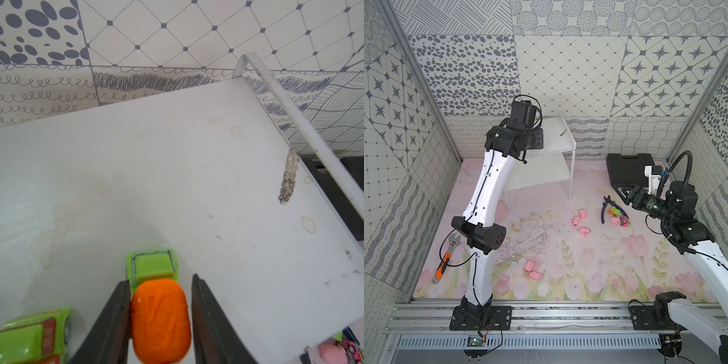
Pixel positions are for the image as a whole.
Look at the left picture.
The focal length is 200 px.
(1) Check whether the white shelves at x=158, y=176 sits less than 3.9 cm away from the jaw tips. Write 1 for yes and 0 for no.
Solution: 0
